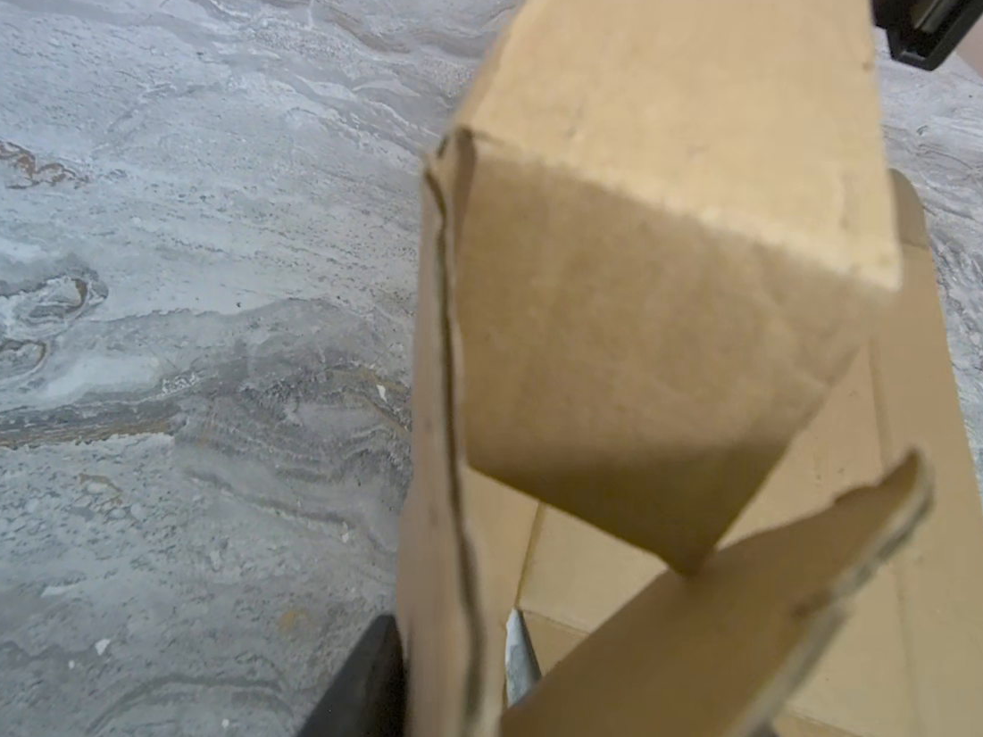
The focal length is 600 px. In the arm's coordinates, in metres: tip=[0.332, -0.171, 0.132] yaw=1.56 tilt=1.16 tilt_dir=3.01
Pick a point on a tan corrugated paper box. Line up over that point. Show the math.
Tan corrugated paper box: pixel (662, 253)
Going straight down, the gripper lands at: (417, 732)
Gap right in the image ~ -0.005 m, after correcting for the viewing angle (in raw pixels, the point is right of the landing spot)
Gap up in the image ~ 0.018 m
Image right, in the arm's axes = (cos(yaw), sin(yaw)) = (cos(1.56), sin(1.56)) = (0.011, 1.000)
Image up, in the arm's axes = (-sin(yaw), cos(yaw)) = (-1.000, 0.011)
Move = gap right * image right + gap up * image up = -0.005 * (0.011, 1.000) + 0.018 * (-1.000, 0.011) = (-0.018, -0.005) m
Goal = tip + move = (0.332, -0.171) + (-0.018, -0.005) = (0.314, -0.176) m
Length of the move = sqrt((-0.018)**2 + (-0.005)**2) = 0.019 m
Lined up before the move (within 0.02 m)? 0.019 < 0.02, so yes
